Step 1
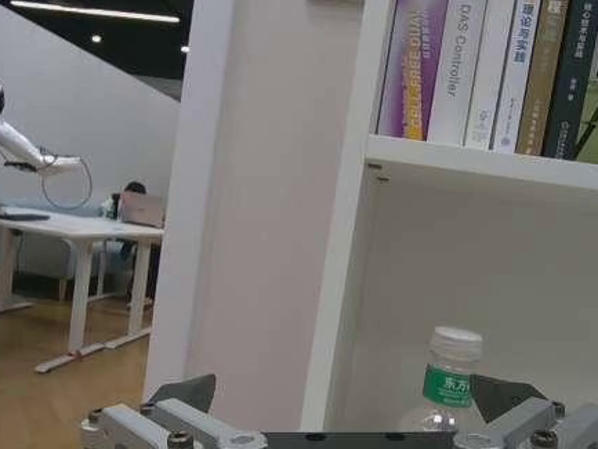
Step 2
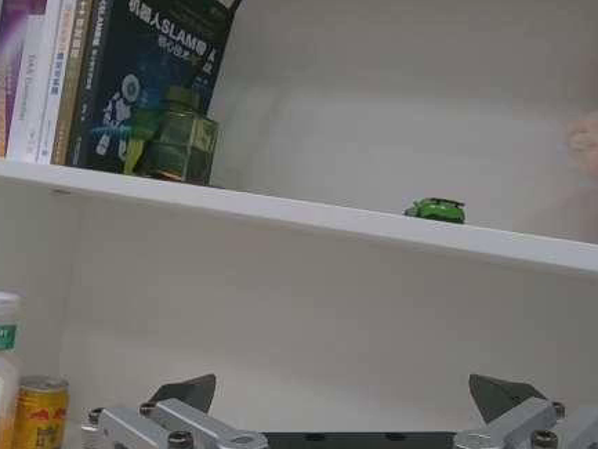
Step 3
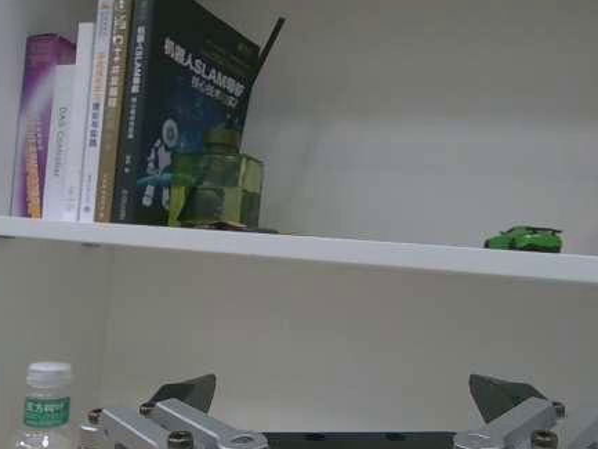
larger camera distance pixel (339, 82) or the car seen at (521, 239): Pixel (339, 82)
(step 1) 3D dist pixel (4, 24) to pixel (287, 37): 420.7 cm
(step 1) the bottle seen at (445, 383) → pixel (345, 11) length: 45.3 cm
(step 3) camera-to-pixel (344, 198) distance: 67.0 cm
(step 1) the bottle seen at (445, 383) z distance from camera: 41.7 cm
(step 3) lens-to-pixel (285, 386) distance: 67.0 cm
